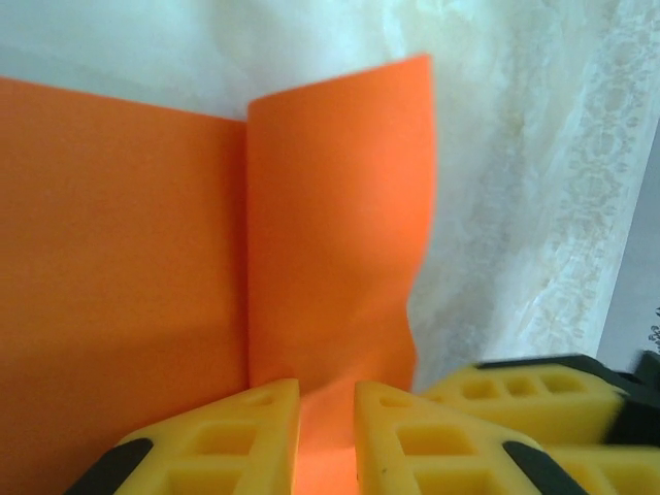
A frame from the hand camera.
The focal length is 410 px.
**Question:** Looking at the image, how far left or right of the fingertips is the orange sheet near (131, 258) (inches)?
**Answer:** Estimate: 1.2 inches to the left.

